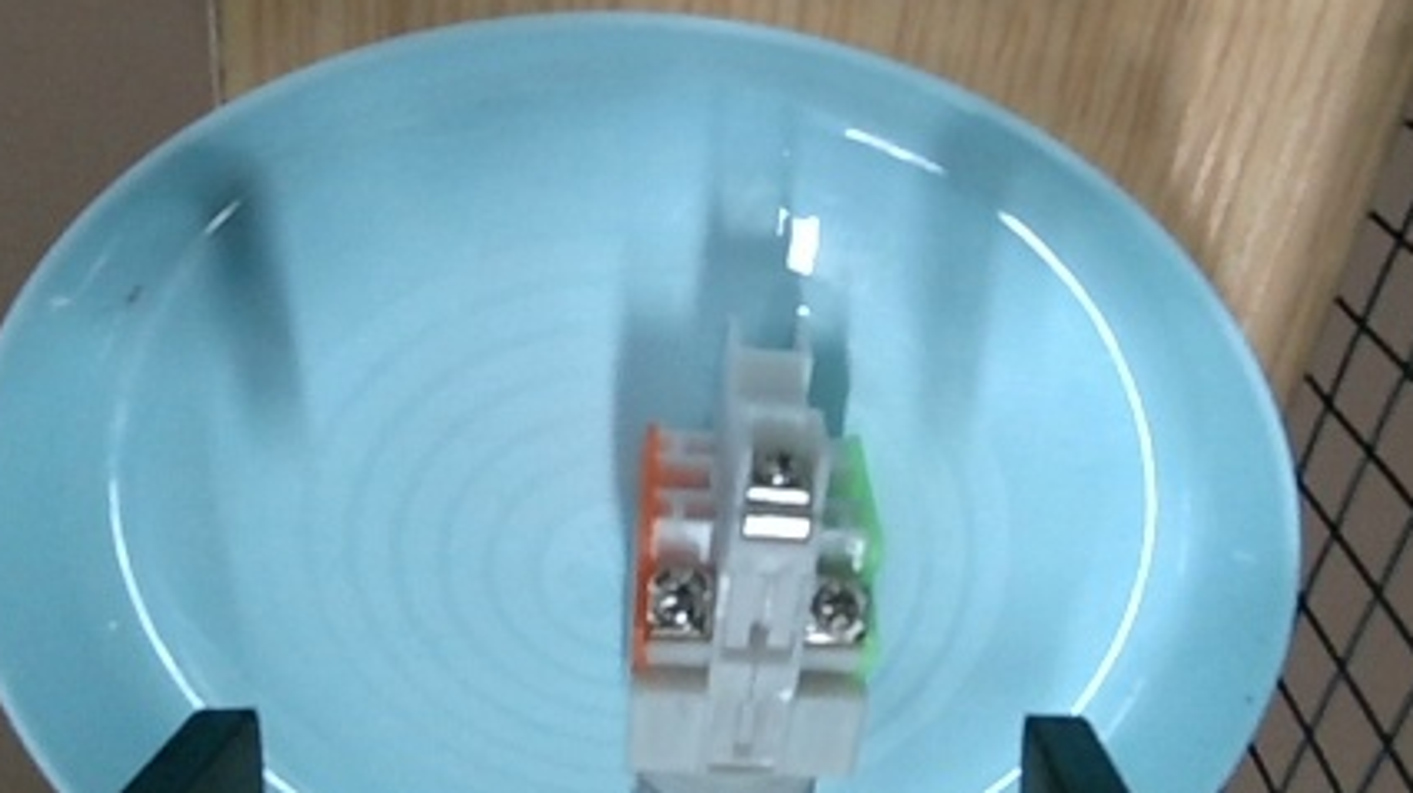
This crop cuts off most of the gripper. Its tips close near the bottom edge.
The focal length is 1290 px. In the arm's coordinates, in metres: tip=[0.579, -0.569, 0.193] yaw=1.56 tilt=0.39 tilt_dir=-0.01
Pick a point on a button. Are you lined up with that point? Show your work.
Button: at (738, 635)
Where the gripper would land: (643, 773)
Error right in the image: about 0.013 m
Error up in the image: about 0.024 m
Image right, in the arm's axes = (cos(yaw), sin(yaw)) = (cos(1.56), sin(1.56)) = (0.011, 1.000)
Image up, in the arm's axes = (-sin(yaw), cos(yaw)) = (-1.000, 0.011)
Move = error right * image right + error up * image up = 0.013 * (0.011, 1.000) + 0.024 * (-1.000, 0.011) = (-0.024, 0.013) m
New position = tip + move = (0.579, -0.569) + (-0.024, 0.013) = (0.555, -0.556) m
Length of the move = sqrt((-0.024)^2 + 0.013^2) = 0.027 m
Lined up (within 0.02 m)? 0.027 >= 0.02, so no
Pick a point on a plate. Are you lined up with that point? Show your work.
Plate: at (316, 486)
Where the gripper would land: (643, 773)
Error right in the image: about -0.050 m
Error up in the image: about 0.019 m
Image right, in the arm's axes = (cos(yaw), sin(yaw)) = (cos(1.56), sin(1.56)) = (0.011, 1.000)
Image up, in the arm's axes = (-sin(yaw), cos(yaw)) = (-1.000, 0.011)
Move = error right * image right + error up * image up = -0.050 * (0.011, 1.000) + 0.019 * (-1.000, 0.011) = (-0.020, -0.050) m
New position = tip + move = (0.579, -0.569) + (-0.020, -0.050) = (0.559, -0.619) m
Length of the move = sqrt((-0.020)^2 + (-0.050)^2) = 0.054 m
Lined up (within 0.02 m)? 0.054 >= 0.02, so no
